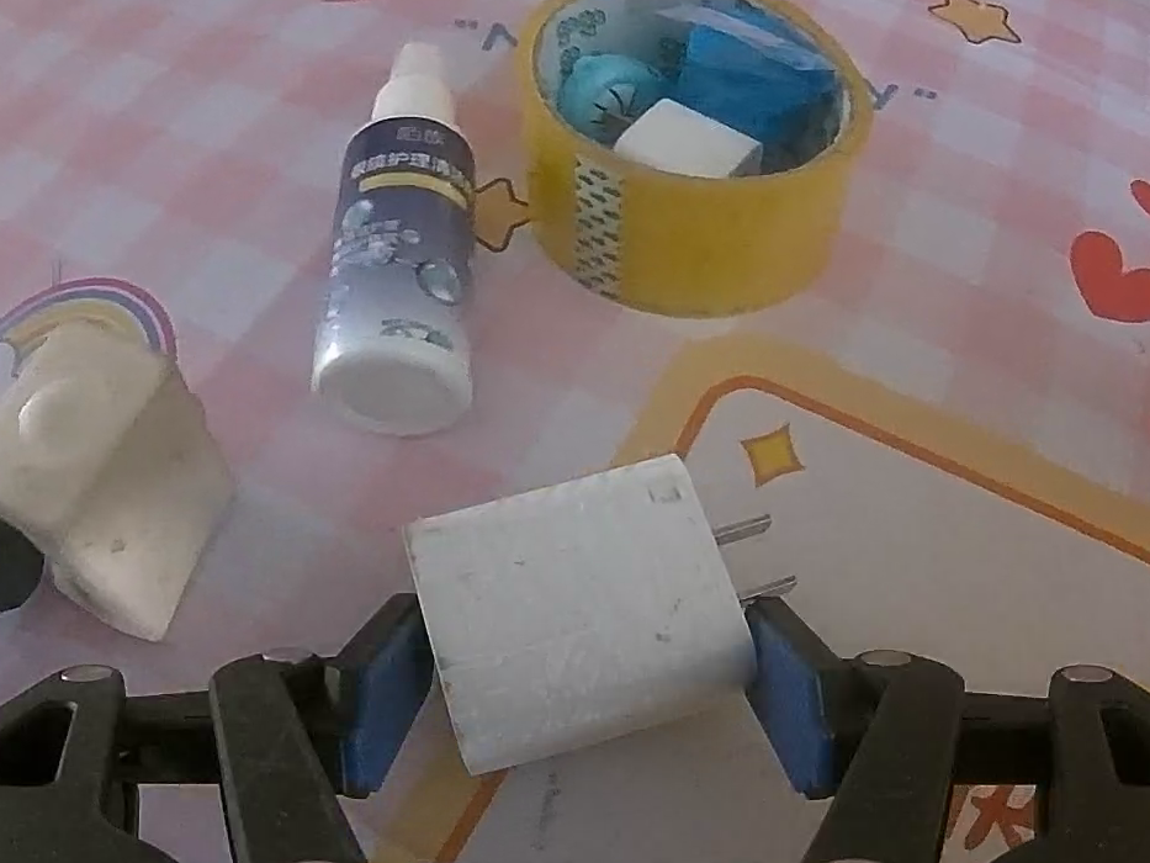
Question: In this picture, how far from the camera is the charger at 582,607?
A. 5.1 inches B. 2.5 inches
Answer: A.

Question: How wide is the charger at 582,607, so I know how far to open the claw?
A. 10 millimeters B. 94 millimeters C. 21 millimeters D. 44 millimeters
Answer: D.

